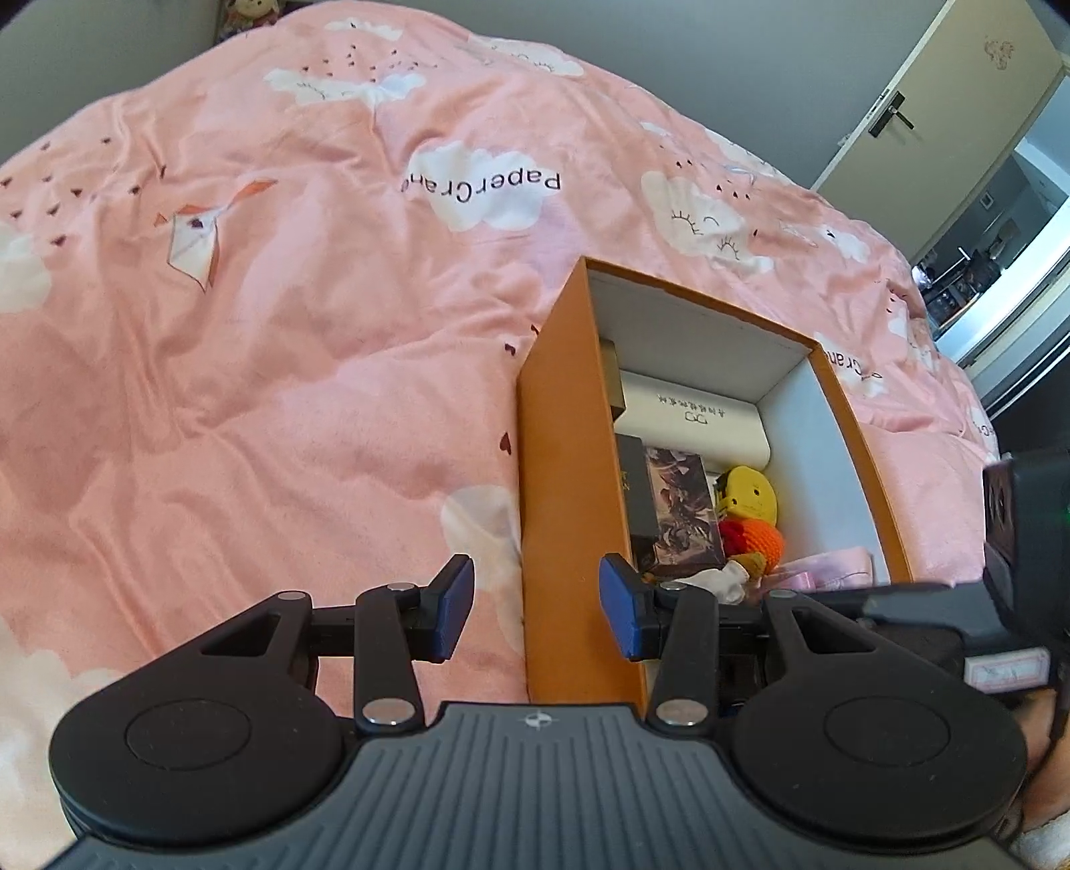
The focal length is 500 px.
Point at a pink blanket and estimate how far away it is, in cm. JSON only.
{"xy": [284, 270], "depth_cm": 30.9}
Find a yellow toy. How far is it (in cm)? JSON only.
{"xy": [748, 496], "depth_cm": 36.8}
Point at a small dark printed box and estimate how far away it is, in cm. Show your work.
Pixel: (640, 512)
Endpoints: (628, 436), (650, 567)
Apparent size = √((650 − 628)² + (567 − 436)²) = 133 px
Real size ≈ 8.8 cm
Depth = focal length × real size / apparent size = 500 × 8.8 / 133 = 33.1 cm
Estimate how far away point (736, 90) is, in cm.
148.3
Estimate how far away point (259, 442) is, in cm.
25.9
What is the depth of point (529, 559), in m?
0.27
